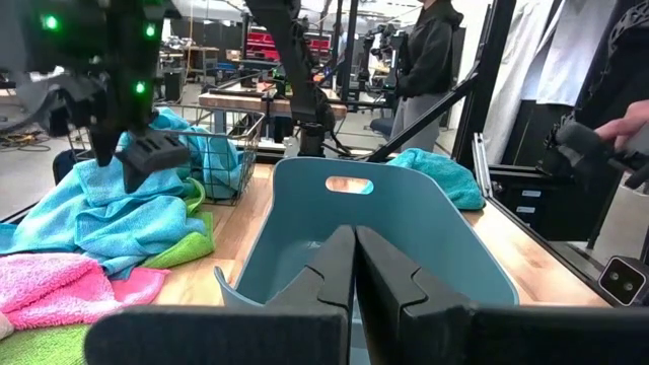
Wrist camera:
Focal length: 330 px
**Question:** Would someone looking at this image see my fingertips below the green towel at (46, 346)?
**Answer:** no

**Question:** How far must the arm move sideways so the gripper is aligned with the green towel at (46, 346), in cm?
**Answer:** left: 20.9 cm

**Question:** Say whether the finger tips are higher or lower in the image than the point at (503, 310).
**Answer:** higher

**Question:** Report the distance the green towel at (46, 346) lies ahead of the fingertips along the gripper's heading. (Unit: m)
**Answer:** 0.080 m

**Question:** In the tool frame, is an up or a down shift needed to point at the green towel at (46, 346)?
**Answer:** down

